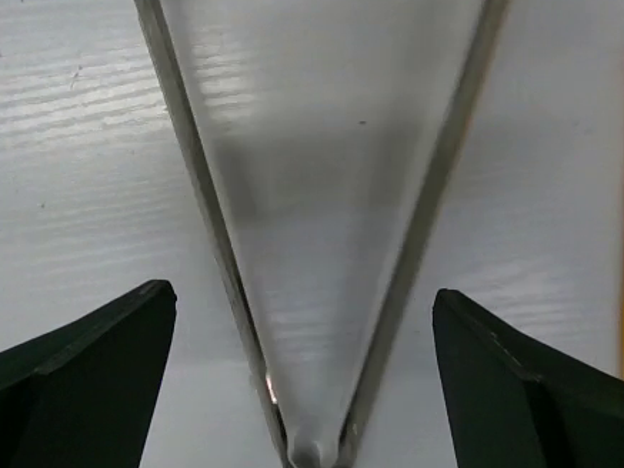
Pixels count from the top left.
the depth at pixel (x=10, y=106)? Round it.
about 19 centimetres
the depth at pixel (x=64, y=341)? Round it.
about 10 centimetres
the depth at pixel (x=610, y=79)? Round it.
about 19 centimetres
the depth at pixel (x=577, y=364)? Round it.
about 9 centimetres
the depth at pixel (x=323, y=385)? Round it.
about 22 centimetres
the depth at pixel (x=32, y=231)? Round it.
about 20 centimetres
